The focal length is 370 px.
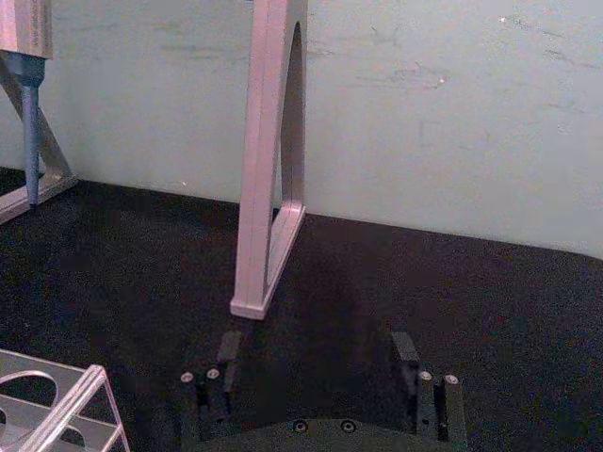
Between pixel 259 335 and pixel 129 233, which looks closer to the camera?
pixel 259 335

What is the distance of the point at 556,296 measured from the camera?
31.2cm

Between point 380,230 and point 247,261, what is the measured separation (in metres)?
0.18

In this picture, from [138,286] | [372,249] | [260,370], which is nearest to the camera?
[260,370]

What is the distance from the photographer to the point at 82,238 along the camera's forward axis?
13.66 inches

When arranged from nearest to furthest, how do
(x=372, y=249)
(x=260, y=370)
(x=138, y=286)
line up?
(x=260, y=370) < (x=138, y=286) < (x=372, y=249)

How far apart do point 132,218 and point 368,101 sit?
26.7 centimetres

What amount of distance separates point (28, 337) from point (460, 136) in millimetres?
387

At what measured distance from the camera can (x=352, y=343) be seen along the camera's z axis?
0.833 ft

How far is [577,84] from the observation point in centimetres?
32.0

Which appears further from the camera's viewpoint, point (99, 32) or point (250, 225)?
point (99, 32)

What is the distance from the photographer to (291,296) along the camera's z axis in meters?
0.29

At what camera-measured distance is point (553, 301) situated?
1.001 ft

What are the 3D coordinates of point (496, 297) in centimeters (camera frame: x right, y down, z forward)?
(16.3, 5.9, 30.5)

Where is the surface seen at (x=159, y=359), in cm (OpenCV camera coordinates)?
(-8.8, 8.4, 23.4)

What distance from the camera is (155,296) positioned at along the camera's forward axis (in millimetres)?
284

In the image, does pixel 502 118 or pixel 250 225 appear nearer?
pixel 250 225

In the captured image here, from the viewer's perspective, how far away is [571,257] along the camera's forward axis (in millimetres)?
368

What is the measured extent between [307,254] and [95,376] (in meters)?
0.23

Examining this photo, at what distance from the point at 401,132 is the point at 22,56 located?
0.31 m

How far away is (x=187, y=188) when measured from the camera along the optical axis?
444 millimetres

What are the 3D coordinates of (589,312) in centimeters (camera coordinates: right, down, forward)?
(23.4, 6.9, 29.6)

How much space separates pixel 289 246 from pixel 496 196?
0.714 feet
